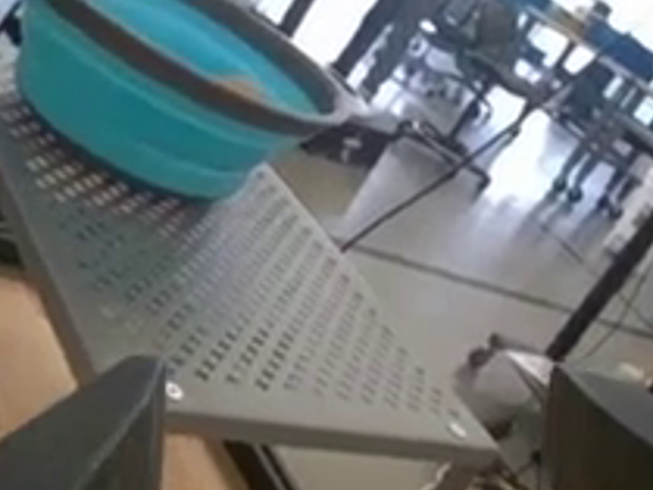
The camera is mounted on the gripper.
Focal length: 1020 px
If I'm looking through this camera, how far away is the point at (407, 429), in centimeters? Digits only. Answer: 46.7
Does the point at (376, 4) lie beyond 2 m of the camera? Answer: yes
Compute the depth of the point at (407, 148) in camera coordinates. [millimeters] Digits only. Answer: 5462
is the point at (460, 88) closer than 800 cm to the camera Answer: yes
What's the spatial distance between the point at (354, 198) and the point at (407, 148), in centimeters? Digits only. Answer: 103.2
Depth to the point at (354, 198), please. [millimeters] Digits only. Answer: 4528
